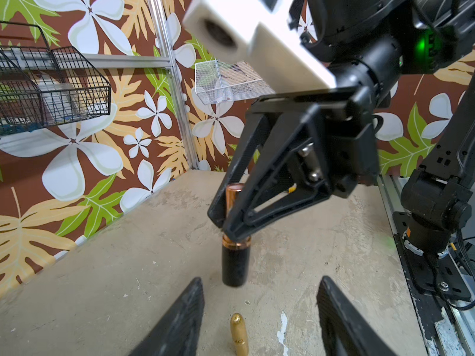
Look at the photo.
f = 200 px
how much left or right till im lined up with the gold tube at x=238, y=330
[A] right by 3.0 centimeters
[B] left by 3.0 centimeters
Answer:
B
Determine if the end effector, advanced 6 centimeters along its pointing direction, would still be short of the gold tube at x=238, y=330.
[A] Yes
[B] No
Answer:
A
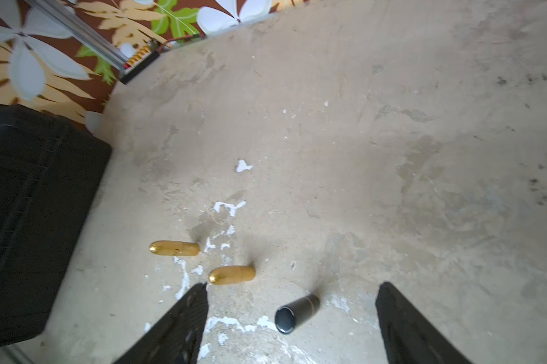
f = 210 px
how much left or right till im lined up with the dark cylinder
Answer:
Right by 0.1 centimeters.
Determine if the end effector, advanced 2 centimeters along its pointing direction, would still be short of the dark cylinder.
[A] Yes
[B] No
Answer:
A
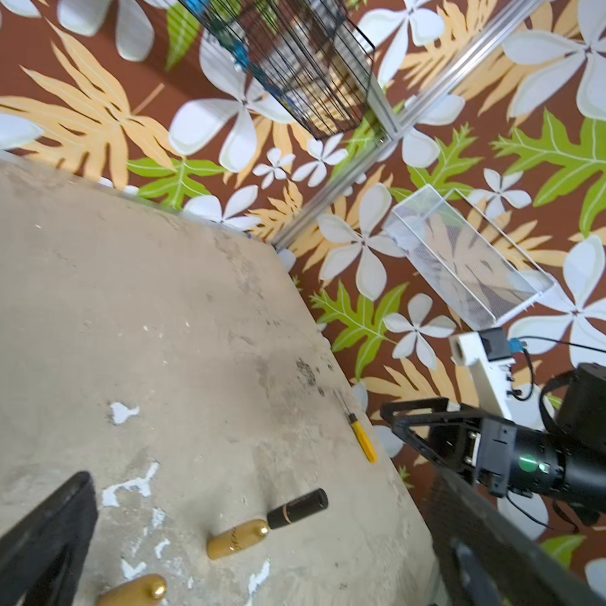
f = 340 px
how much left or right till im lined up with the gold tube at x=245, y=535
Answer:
Left by 2.0 centimeters.
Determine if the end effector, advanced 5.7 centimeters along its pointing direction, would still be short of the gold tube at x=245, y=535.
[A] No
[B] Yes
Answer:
B
